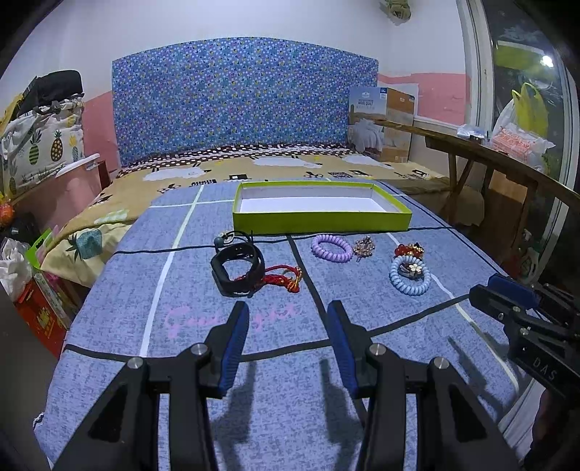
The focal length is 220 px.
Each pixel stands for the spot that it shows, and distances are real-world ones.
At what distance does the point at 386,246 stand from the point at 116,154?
1647mm

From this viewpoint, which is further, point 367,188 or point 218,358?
point 367,188

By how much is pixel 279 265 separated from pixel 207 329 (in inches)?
3.86

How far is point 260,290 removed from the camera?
21.6 centimetres

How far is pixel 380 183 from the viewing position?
56.6 centimetres

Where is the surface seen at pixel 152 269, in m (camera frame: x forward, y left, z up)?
(0.230, 0.159, -0.024)

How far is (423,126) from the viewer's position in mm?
1174

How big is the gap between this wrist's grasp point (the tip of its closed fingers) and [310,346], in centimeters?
5.3

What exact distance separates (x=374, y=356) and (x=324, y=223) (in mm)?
249

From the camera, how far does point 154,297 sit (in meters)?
0.194

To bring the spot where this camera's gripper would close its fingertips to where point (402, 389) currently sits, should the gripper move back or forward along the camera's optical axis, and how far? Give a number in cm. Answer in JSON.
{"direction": "back", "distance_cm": 7.7}

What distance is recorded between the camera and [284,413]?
11.3cm

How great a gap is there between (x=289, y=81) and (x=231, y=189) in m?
1.262

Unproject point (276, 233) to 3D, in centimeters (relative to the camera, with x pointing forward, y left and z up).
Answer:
(30.7, 1.5, 2.1)

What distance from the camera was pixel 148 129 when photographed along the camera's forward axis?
110.3 centimetres

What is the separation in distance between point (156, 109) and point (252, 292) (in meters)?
1.504

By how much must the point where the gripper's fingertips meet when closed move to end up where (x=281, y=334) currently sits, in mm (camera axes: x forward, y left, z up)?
(39, 4, -34)

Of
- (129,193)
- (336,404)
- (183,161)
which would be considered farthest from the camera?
(183,161)

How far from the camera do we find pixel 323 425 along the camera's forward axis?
105 mm

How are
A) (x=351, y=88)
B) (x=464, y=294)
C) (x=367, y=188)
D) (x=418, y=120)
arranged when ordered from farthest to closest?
(x=351, y=88) > (x=418, y=120) > (x=367, y=188) > (x=464, y=294)

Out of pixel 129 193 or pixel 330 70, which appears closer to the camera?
pixel 129 193

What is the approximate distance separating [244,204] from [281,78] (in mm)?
1334

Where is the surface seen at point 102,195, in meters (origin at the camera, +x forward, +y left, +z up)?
(0.708, 0.812, 0.233)

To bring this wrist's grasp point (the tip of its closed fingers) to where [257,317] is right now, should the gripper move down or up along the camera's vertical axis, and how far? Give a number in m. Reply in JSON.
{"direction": "down", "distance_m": 0.025}

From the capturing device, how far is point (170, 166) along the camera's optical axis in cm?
103.9

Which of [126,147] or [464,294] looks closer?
[464,294]

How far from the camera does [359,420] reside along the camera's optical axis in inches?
4.19
